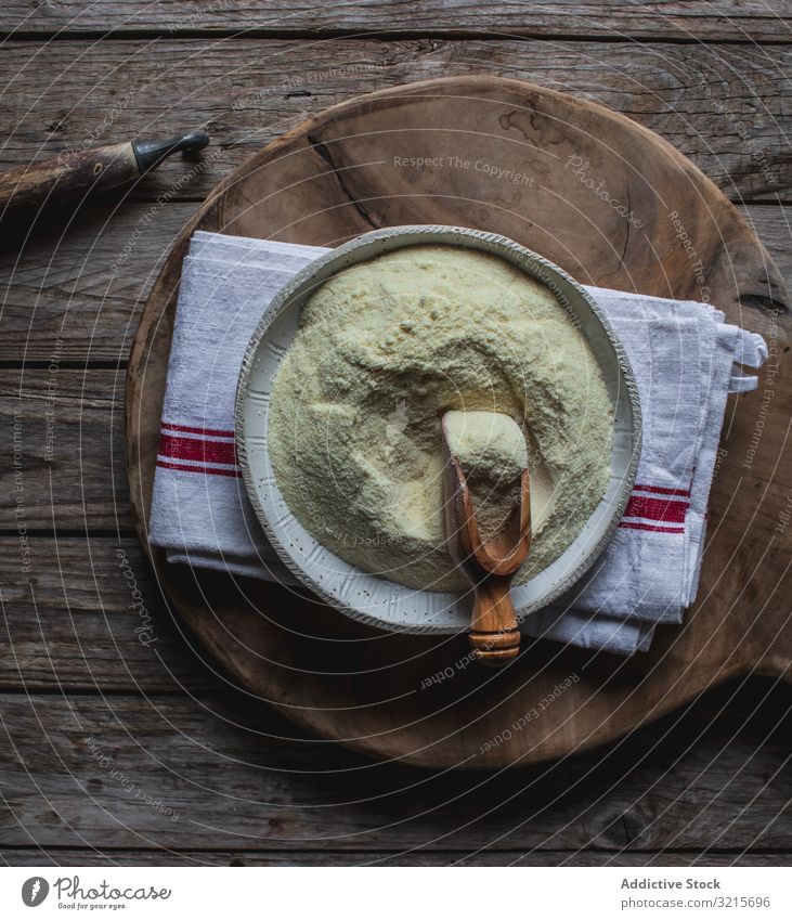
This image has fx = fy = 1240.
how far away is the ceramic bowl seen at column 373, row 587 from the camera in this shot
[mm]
Approximately 693 millimeters.
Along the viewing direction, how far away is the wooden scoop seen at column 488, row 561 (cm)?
Approximately 64.2 centimeters.
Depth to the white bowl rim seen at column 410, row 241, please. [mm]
Approximately 682 millimeters.
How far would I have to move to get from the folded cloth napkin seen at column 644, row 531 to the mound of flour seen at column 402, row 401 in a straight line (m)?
Approximately 0.174 meters.
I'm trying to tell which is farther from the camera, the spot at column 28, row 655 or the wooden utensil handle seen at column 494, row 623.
The spot at column 28, row 655.
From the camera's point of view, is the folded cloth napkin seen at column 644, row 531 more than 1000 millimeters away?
No.
